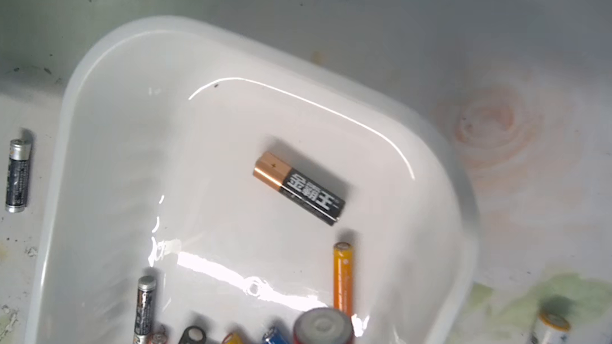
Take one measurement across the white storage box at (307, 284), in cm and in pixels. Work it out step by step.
Physical span ≈ 16.9 cm
Edge pixels: (40, 245), (459, 307)
Apparent span = √((459 − 40)² + (307 − 245)²) = 424 px
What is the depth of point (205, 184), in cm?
21.3
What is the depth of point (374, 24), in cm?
18.3
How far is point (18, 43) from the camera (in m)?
0.224
